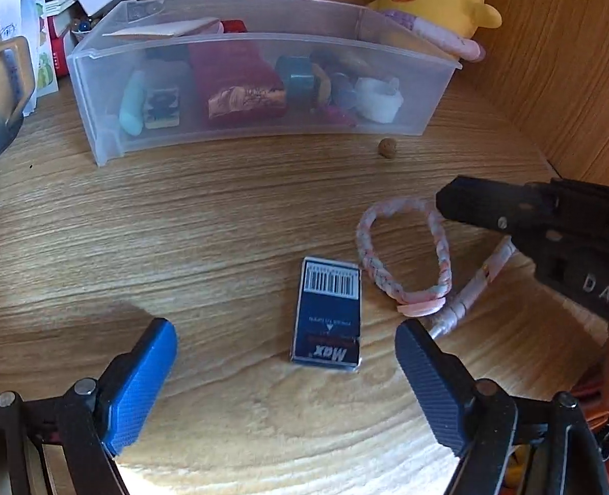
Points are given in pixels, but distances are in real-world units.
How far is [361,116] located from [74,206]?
0.648 feet

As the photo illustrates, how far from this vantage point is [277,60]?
15.2cm

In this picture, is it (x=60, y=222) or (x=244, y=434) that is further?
(x=60, y=222)

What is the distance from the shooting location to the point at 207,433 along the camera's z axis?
0.10m

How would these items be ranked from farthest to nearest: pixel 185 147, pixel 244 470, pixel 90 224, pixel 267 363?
pixel 185 147, pixel 90 224, pixel 267 363, pixel 244 470

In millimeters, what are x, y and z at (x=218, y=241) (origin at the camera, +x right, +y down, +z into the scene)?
(-42, -3, 148)

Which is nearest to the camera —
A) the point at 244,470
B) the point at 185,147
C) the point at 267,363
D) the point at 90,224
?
the point at 244,470

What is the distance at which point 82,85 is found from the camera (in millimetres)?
119

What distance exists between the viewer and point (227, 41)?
0.13m

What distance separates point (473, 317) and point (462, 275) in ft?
0.09

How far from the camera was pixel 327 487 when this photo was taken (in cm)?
9.2

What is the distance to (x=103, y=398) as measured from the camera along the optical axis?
0.06 metres

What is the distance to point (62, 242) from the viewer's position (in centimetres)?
12.9

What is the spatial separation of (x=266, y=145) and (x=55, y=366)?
0.18 m

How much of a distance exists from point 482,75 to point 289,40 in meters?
0.36

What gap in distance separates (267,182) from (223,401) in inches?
4.71

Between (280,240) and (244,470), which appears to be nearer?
(244,470)

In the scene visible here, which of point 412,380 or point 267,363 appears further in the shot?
point 267,363

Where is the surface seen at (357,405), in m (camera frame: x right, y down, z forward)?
(0.022, 0.063, 0.113)

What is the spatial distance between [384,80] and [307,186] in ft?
0.30

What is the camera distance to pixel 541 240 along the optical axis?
3.60 inches

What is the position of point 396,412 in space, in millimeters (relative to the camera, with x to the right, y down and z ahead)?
(39, 68, 113)

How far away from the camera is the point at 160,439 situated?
0.09 metres
